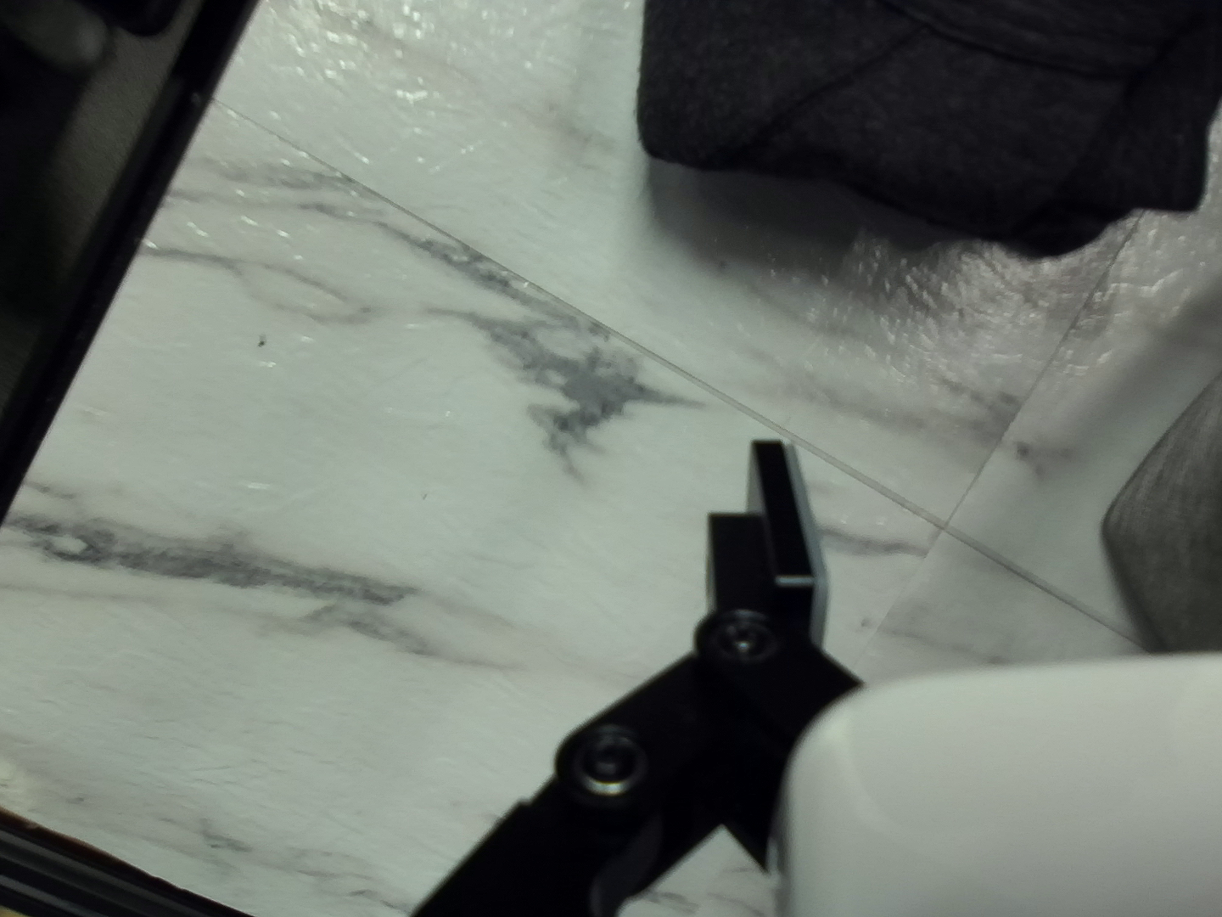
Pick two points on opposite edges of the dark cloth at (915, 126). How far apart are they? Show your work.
True size ≈ 16.5 cm
Edge pixels: (639, 126), (1208, 126)
Size in the image = 1208 - 639 = 569 px
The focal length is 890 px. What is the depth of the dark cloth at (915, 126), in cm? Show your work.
Depth = focal length × true size / size in the image = 890 × 16.5 / 569 = 25.8 cm
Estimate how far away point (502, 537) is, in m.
0.34
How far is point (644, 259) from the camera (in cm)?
32.2
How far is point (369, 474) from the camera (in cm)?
32.7
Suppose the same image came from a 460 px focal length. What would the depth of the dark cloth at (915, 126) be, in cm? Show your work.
Depth = focal length × true size / size in the image = 460 × 16.5 / 569 = 13.3 cm
